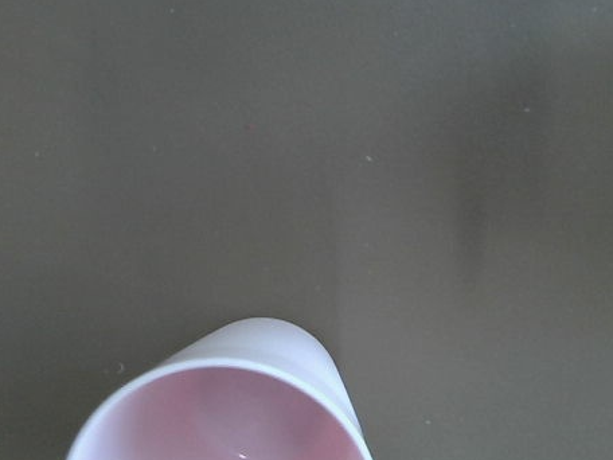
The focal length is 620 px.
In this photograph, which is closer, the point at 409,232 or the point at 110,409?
the point at 110,409

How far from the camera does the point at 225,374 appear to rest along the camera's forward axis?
234mm

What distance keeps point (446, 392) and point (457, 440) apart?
1.9 cm

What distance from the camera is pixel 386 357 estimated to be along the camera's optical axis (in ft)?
0.76

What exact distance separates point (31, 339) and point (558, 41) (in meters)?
0.22

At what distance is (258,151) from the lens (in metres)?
0.23

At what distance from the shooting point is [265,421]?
235mm

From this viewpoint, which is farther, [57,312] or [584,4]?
[57,312]

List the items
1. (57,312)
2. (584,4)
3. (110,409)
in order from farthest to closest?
(57,312) → (584,4) → (110,409)

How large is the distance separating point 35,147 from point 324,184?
10.6 cm

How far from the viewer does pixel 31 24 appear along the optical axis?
227 mm

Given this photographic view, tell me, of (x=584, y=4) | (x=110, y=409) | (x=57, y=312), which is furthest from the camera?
(x=57, y=312)

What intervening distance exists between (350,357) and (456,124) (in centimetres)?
9.4

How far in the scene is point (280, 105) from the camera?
0.22m

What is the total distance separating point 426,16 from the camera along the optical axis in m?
0.22

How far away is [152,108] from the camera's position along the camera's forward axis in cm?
22.7

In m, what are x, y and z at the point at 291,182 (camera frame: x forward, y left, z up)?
(0.227, 0.006, 0.017)

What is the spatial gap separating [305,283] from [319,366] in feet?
0.14

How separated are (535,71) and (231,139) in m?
0.11

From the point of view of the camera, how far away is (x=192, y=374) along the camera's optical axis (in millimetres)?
233

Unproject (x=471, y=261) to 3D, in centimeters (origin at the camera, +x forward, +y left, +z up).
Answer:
(22.5, -6.0, -1.2)

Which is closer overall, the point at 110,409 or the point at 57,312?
the point at 110,409

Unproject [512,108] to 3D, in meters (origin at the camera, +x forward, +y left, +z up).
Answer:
(0.219, -0.074, 0.044)
